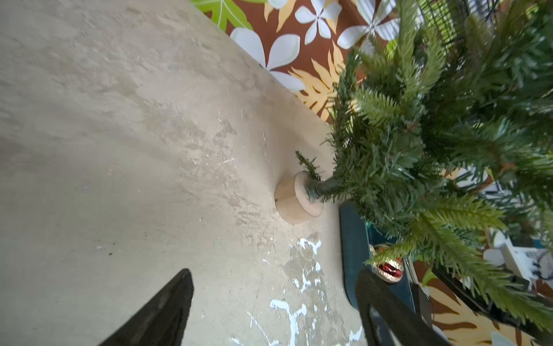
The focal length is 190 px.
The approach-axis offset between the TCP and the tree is 11.8 centimetres.
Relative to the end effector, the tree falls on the right.
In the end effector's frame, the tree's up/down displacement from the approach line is 5.5 centimetres up.
